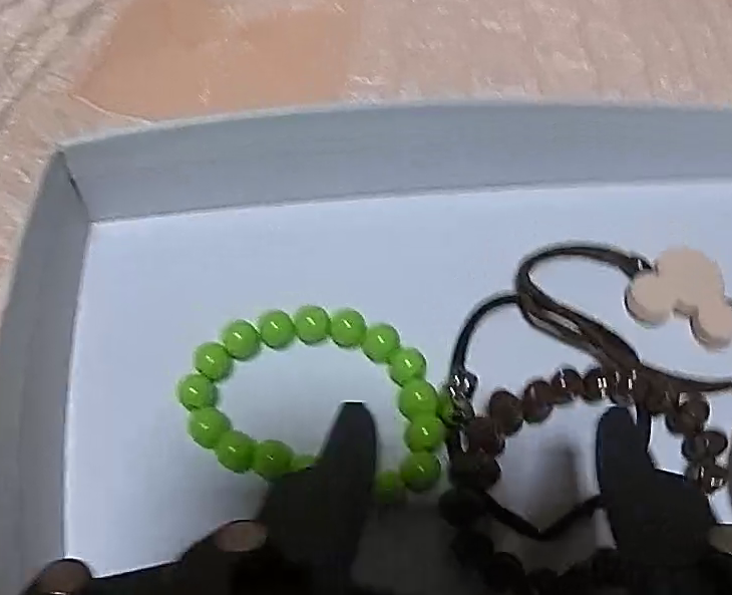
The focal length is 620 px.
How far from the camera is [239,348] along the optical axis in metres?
0.157

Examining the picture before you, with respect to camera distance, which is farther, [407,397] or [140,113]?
[140,113]

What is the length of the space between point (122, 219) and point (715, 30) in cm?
31.1

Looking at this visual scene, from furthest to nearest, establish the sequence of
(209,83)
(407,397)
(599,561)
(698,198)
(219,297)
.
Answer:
1. (209,83)
2. (698,198)
3. (219,297)
4. (407,397)
5. (599,561)

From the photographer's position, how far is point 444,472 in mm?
144

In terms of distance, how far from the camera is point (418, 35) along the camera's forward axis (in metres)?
0.251

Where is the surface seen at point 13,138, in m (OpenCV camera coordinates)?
(-0.130, -0.054, 0.192)

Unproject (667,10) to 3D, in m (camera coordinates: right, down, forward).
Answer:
(0.161, -0.161, 0.286)

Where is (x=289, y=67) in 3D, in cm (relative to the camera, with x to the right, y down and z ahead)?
(-3.3, -9.0, 23.4)

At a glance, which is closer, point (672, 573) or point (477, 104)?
point (672, 573)

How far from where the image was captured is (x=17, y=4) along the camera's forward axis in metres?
0.270

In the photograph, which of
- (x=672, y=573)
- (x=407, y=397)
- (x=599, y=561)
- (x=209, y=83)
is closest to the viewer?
(x=672, y=573)

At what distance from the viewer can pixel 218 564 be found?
0.250 ft

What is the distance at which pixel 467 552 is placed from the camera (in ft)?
0.431

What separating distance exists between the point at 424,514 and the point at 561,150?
12.7cm

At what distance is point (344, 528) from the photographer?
0.084 m

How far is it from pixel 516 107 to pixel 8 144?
176 mm

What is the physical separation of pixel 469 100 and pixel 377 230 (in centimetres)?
4.8

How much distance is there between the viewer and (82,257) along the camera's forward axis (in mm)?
176

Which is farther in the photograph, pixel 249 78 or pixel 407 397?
pixel 249 78

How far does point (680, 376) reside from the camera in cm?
15.7

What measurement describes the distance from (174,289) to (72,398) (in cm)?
4.3

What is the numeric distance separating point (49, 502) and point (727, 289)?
209mm
